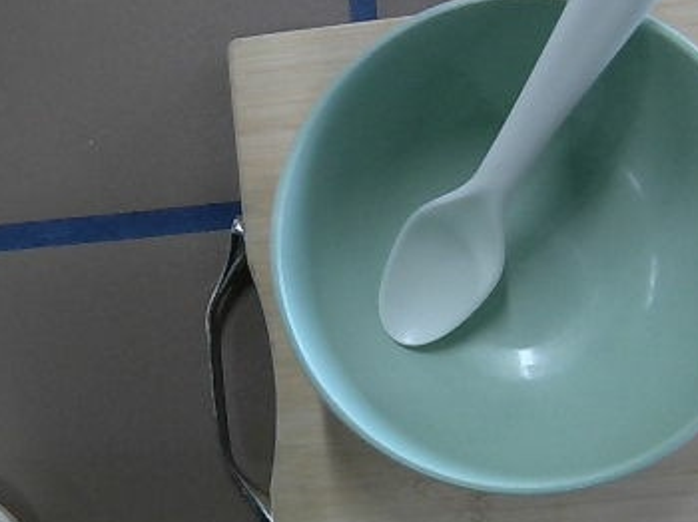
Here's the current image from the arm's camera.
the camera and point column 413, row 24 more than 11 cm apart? yes
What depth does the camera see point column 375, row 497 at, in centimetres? 31.4 cm from the camera.
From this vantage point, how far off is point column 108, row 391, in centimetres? About 34.4 cm.
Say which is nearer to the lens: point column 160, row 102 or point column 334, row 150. The closer one is point column 334, row 150.
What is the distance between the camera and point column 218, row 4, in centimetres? 35.5 cm from the camera.
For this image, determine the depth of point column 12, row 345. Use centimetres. Close to 35.0 cm.
